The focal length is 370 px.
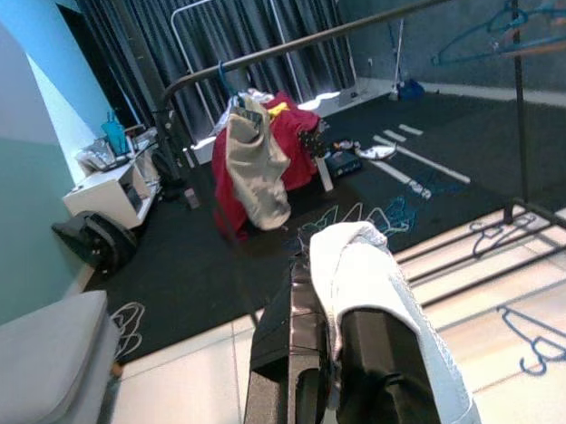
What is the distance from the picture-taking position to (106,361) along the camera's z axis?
43.84 inches

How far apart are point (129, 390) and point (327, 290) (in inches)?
54.78

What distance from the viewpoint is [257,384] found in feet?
0.228

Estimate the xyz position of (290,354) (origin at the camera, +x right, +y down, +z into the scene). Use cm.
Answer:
(0.1, 2.5, 6.6)

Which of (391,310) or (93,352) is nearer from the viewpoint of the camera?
(391,310)

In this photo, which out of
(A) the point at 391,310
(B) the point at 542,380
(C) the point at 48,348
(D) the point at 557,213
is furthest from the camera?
(D) the point at 557,213

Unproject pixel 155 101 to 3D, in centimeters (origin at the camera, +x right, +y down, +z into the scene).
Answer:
(-29.9, -25.9, 86.5)

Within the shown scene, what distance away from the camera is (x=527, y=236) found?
4.116 feet

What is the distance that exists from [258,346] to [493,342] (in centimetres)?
108.5

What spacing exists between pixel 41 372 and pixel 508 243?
1.435 metres

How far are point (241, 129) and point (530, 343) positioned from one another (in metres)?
0.881

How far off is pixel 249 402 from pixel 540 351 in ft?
3.563

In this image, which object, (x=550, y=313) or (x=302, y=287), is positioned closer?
(x=302, y=287)

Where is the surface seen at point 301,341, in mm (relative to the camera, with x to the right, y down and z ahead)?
(3, 23, 67)

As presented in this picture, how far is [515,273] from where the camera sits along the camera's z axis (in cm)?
113.3

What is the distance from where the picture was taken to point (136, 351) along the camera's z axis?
137.9 centimetres

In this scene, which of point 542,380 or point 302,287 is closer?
point 302,287

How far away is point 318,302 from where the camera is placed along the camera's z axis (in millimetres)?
74

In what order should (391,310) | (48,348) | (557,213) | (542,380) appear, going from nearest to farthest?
(391,310) → (542,380) → (48,348) → (557,213)

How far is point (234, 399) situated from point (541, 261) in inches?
40.33

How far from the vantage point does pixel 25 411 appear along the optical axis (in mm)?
848

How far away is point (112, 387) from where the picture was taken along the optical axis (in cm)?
126.1

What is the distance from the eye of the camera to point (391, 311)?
2.65 inches
